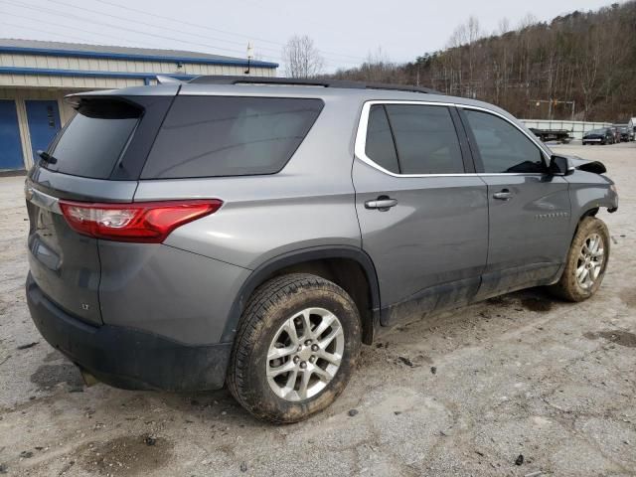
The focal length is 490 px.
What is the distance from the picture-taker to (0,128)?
18.1 meters

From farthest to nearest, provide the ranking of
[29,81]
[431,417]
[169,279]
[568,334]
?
[29,81], [568,334], [431,417], [169,279]

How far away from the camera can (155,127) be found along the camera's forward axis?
7.26ft

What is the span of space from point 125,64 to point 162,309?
64.0ft

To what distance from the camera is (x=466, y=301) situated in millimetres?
3482

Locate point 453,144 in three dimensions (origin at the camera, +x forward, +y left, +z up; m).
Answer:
(3.35, -0.93, 0.64)

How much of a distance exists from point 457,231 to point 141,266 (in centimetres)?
199

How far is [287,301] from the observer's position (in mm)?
2449

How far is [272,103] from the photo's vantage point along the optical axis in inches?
102

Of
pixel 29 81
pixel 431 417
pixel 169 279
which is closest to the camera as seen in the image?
pixel 169 279

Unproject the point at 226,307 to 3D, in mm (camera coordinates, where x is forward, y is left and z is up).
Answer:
(2285, 428, -321)

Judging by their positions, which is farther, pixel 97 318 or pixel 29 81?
pixel 29 81

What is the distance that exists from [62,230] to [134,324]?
0.59 meters

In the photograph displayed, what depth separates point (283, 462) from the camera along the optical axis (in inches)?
92.9

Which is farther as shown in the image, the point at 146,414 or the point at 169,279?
the point at 146,414

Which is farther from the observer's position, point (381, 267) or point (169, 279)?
point (381, 267)

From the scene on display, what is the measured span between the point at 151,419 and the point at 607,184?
430 cm

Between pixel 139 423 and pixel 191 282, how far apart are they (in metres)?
1.05

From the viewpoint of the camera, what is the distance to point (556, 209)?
3.91 m

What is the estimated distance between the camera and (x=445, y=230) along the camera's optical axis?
312 centimetres

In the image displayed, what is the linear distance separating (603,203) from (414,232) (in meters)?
2.48

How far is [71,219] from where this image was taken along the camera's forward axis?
7.24ft

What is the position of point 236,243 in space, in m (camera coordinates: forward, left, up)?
(2.26, 0.38, -0.03)
